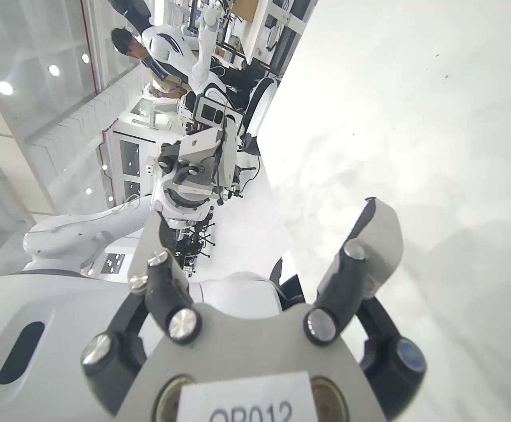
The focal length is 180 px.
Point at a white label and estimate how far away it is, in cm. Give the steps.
Pixel: (282, 397)
Opposite edges: (180, 397), (312, 397)
Span in pixels = 312 - 180 = 132 px
Physical span: about 3.1 cm
Depth = focal length * physical span / span in pixels = 180 * 3.1 / 132 = 4.2 cm
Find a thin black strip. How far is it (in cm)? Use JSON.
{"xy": [114, 131], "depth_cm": 469.2}
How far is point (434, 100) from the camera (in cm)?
16.2
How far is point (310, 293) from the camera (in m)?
0.252
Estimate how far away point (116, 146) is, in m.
4.779
